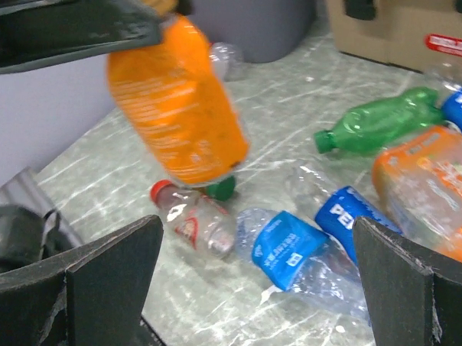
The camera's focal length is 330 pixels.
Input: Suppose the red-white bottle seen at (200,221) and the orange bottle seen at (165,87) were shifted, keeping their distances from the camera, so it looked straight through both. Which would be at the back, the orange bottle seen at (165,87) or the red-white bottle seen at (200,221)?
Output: the red-white bottle
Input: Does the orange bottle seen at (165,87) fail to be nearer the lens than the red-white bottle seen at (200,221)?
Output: no
